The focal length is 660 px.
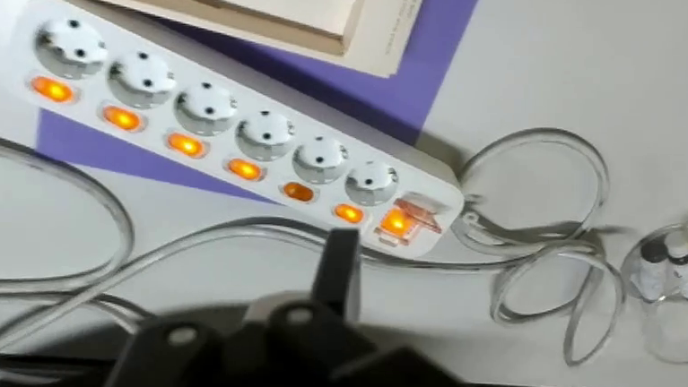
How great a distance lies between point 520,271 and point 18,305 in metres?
0.422

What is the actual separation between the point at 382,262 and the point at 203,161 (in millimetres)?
185

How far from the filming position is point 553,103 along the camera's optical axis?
1.639ft

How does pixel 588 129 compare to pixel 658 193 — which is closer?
pixel 588 129

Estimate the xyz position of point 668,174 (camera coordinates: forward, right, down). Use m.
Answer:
(0.548, 0.283, -0.017)

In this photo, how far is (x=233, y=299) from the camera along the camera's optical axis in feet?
1.933

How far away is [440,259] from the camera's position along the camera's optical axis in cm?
57.8

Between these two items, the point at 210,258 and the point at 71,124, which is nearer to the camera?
the point at 71,124

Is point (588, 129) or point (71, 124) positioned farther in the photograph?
point (588, 129)

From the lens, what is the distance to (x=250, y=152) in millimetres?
472

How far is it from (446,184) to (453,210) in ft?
0.084

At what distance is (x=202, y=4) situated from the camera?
43.2 cm

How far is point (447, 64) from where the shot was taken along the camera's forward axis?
0.474 meters

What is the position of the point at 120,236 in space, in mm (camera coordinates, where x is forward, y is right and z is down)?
(538, -173, 34)

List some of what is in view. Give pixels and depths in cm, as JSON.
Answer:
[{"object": "white power strip", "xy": [244, 124], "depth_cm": 46.7}]

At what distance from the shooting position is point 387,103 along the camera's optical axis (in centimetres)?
48.8

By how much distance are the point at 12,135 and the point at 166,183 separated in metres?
0.105

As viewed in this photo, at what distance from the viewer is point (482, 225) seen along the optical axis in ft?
1.833
